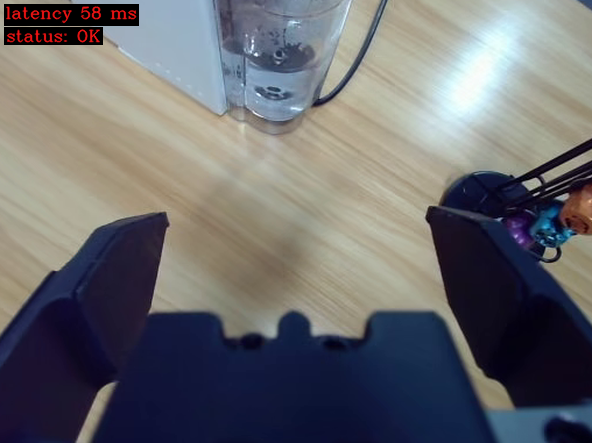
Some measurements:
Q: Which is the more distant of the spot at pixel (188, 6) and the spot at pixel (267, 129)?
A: the spot at pixel (267, 129)
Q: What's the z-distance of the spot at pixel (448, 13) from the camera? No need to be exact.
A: 16 inches
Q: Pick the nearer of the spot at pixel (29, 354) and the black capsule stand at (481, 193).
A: the spot at pixel (29, 354)
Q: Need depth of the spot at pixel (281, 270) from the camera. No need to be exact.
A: 12 inches
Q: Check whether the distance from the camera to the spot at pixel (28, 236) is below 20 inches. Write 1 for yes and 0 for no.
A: 1
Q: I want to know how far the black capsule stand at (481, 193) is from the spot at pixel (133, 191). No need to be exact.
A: 13 inches
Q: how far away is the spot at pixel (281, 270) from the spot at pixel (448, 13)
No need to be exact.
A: 14 inches
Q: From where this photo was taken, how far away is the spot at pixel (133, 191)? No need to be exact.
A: 12 inches
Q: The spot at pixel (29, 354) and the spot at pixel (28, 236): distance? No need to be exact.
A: 12 inches
